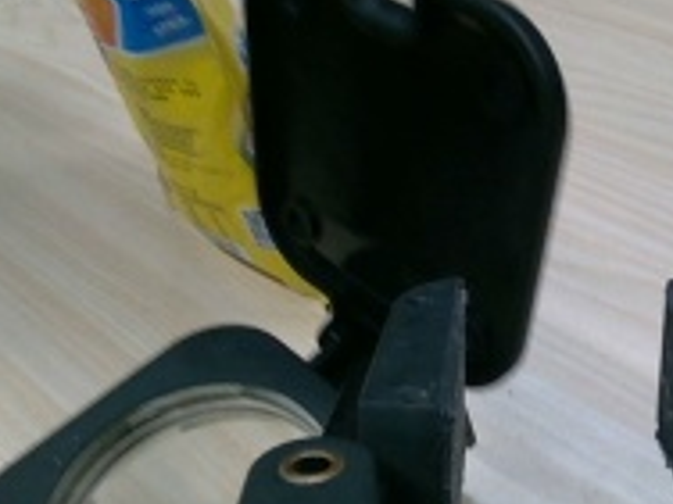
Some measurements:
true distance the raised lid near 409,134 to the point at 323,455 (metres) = 0.073
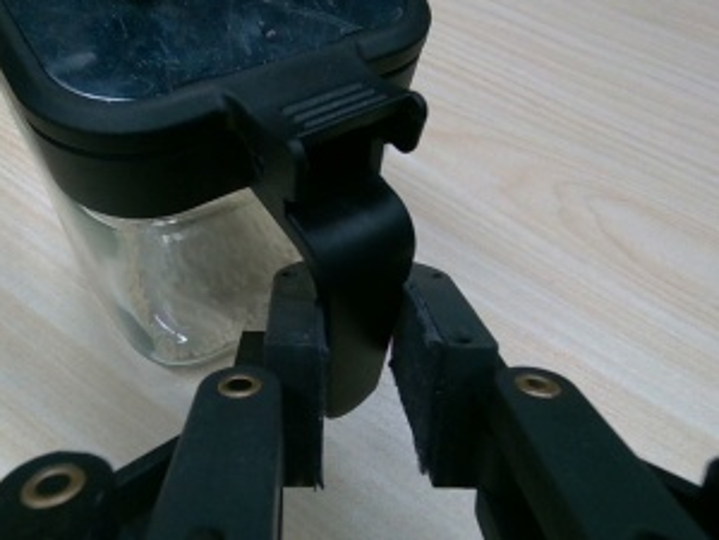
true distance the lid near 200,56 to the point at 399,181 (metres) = 0.124
